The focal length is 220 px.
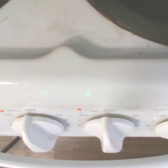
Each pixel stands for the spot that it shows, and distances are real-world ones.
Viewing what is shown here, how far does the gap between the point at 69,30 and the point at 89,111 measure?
0.236 ft

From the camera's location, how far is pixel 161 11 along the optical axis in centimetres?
17.1

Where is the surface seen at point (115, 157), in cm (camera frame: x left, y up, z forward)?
(-15.1, -34.8, 105.9)

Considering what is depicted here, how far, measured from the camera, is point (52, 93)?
0.17m

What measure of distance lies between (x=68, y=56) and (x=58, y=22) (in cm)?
3.2

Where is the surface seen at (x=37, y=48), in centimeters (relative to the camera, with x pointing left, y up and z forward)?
(3.7, 2.8, 17.8)

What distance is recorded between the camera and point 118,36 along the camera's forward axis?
17.4 cm

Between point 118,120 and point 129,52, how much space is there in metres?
0.06

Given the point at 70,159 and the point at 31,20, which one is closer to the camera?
the point at 31,20

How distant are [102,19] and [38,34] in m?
0.05

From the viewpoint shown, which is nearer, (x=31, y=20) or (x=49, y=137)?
(x=31, y=20)

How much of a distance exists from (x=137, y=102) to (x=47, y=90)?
71 mm

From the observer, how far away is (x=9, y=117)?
213 mm

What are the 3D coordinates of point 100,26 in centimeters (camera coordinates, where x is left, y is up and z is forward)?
(-1.3, 4.5, 17.6)

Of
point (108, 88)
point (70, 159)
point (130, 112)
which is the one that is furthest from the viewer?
point (70, 159)

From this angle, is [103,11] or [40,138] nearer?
[103,11]

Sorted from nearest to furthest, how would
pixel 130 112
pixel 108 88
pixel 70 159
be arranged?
pixel 108 88 < pixel 130 112 < pixel 70 159

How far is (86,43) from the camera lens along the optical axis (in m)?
0.18

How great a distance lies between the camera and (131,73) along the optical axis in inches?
6.32

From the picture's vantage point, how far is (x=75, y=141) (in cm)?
108.2

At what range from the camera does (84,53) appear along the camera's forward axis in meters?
0.17

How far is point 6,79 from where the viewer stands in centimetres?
16.7

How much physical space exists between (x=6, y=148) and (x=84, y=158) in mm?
376
